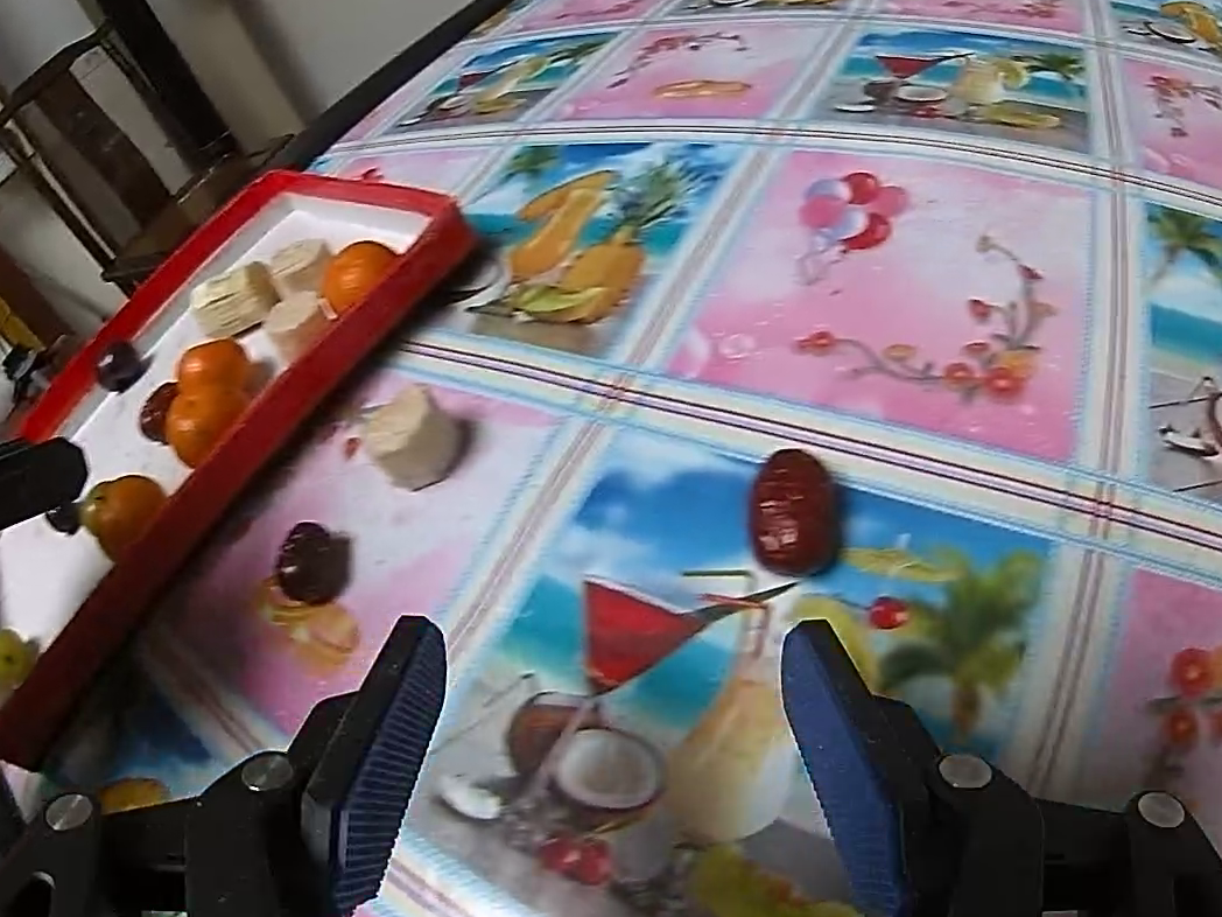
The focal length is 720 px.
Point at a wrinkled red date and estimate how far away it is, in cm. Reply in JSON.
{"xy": [792, 494], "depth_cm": 16.3}
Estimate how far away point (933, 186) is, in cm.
23.6
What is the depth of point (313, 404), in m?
0.253
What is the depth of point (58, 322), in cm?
159.0
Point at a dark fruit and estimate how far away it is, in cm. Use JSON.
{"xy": [311, 558], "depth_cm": 20.3}
